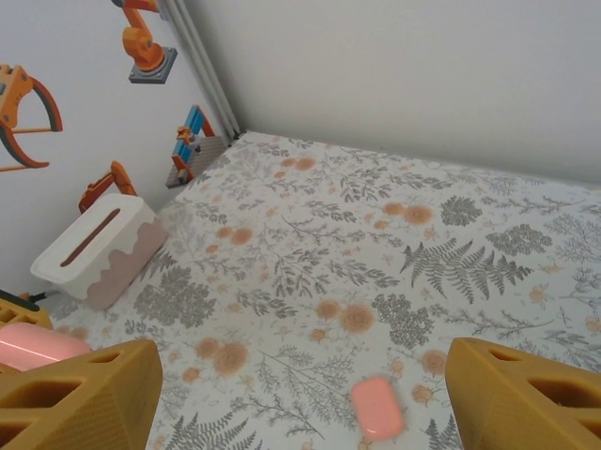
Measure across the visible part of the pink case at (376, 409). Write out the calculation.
Physical span ≈ 4.3 cm
Edges: (357, 416), (397, 402)
Span in pixels = √((397 - 357)² + (416 - 402)²) = 42 px
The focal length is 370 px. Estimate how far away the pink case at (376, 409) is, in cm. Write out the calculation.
Distance = focal length × physical span / span in pixels = 370 × 4.3 / 42 = 37.9 cm
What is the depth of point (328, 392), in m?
0.419
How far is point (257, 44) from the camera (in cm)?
75.0
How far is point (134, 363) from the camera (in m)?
0.081
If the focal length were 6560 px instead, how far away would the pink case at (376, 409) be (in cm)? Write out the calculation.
Distance = focal length × physical span / span in pixels = 6560 × 4.3 / 42 = 671.6 cm
